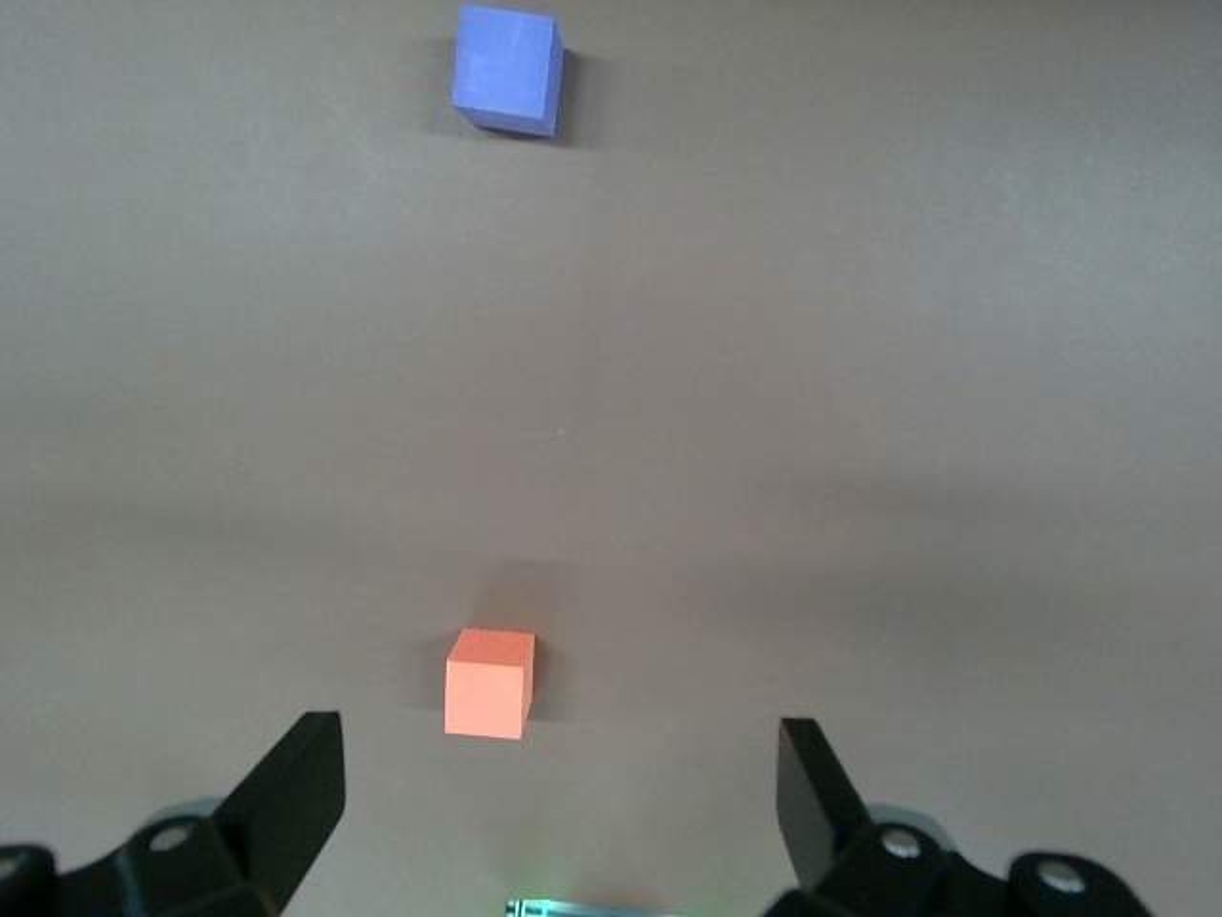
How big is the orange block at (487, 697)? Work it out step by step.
Physical size ~ 8.4 cm
Edges: (484, 736), (493, 629)
Apparent size = sqrt((493 - 484)**2 + (736 - 629)**2) = 107 px
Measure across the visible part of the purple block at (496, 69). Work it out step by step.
Physical size ~ 7.2 cm
Edges: (455, 65), (563, 77)
Apparent size = sqrt((563 - 455)**2 + (77 - 65)**2) = 109 px
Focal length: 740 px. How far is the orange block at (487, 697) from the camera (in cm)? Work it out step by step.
Distance = focal length * physical size / apparent size = 740 * 8.4 / 107 = 58.1 cm
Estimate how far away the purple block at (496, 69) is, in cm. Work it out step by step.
Distance = focal length * physical size / apparent size = 740 * 7.2 / 109 = 48.9 cm
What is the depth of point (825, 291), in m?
0.549
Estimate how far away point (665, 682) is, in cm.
62.9
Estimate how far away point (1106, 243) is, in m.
0.536
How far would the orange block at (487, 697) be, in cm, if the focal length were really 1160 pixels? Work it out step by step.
Distance = focal length * physical size / apparent size = 1160 * 8.4 / 107 = 91.1 cm
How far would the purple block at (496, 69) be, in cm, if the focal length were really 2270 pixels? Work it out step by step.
Distance = focal length * physical size / apparent size = 2270 * 7.2 / 109 = 149.9 cm
